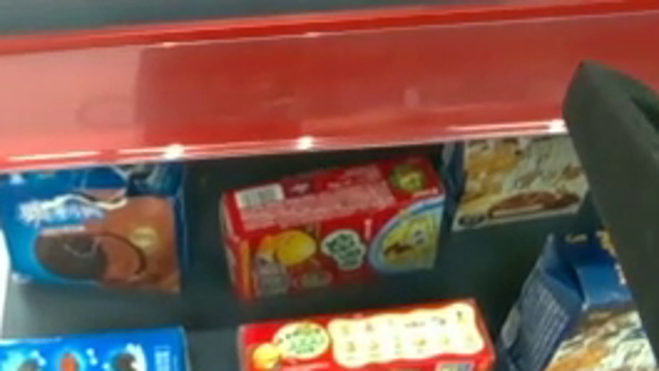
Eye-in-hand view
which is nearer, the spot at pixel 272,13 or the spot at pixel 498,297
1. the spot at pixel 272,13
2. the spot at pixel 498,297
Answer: 1
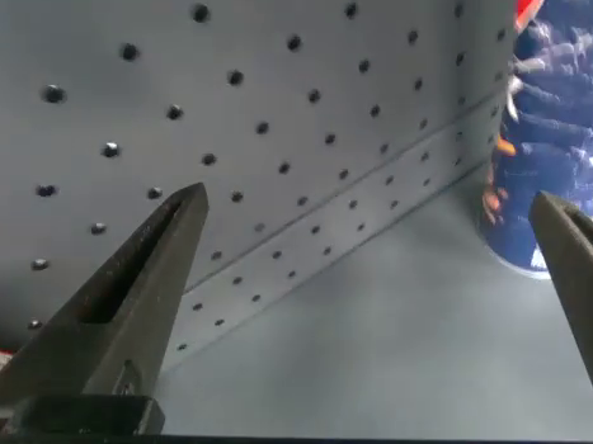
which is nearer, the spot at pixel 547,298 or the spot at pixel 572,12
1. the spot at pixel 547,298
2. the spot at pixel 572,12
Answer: 2
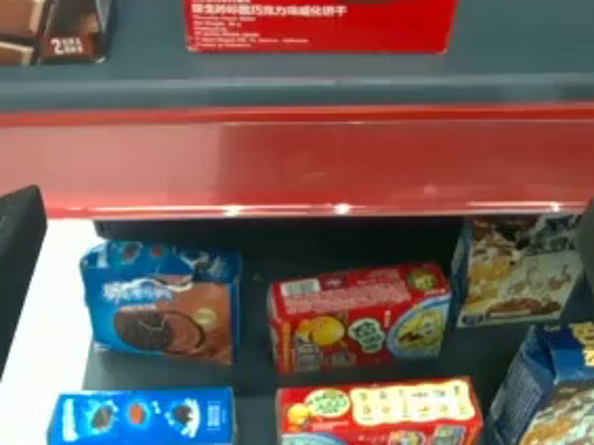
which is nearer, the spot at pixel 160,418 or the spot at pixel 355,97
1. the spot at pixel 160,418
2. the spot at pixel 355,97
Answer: 2
